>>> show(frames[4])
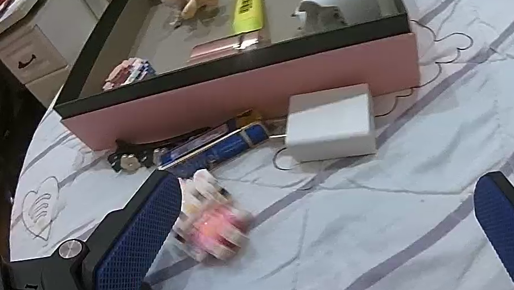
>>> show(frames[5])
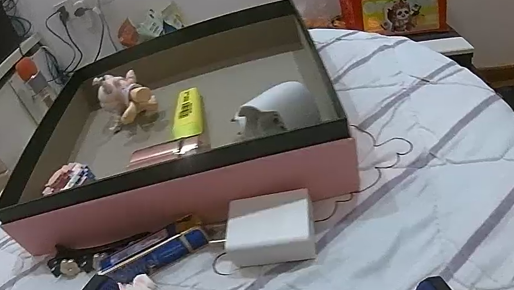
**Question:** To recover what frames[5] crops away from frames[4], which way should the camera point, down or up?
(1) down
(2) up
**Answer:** 1

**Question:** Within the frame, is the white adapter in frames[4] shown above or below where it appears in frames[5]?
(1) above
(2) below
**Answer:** 1

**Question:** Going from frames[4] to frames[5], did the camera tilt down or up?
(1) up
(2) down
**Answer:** 1

